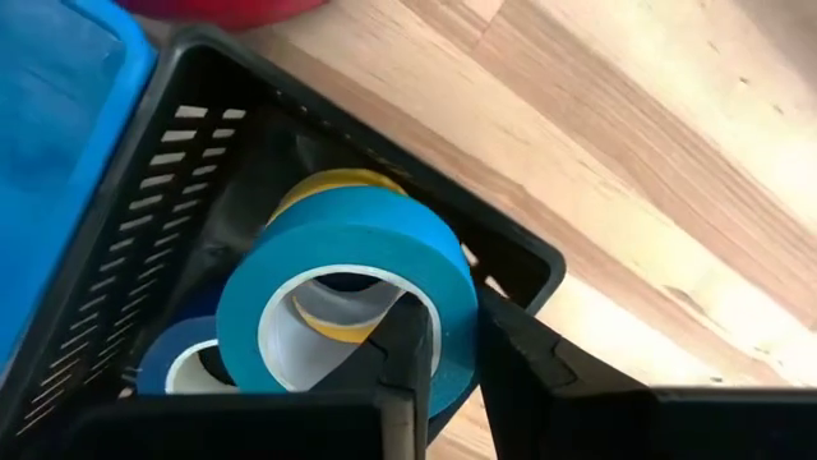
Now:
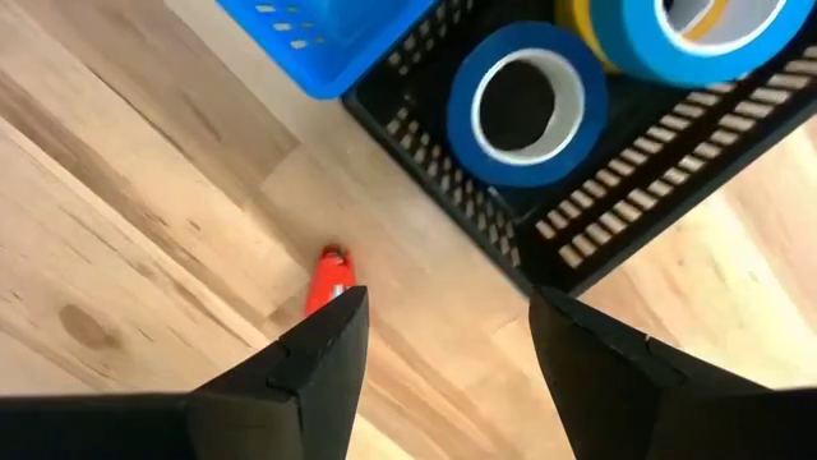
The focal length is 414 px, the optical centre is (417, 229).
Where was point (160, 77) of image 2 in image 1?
out of view
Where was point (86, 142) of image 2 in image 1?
out of view
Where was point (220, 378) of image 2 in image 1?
on the gripper
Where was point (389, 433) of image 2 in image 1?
out of view
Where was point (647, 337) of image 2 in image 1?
on the gripper
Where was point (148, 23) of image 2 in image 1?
out of view
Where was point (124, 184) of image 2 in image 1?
out of view
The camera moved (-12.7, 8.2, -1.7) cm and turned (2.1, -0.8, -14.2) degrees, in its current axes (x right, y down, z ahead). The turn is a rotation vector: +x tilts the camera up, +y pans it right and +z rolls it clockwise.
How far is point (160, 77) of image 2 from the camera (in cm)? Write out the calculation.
In image 1: out of view, so can't triangulate
Depth by eye ≈ 17.2 cm
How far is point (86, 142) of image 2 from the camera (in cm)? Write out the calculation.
In image 1: out of view, so can't triangulate
Depth by eye ≈ 18.0 cm
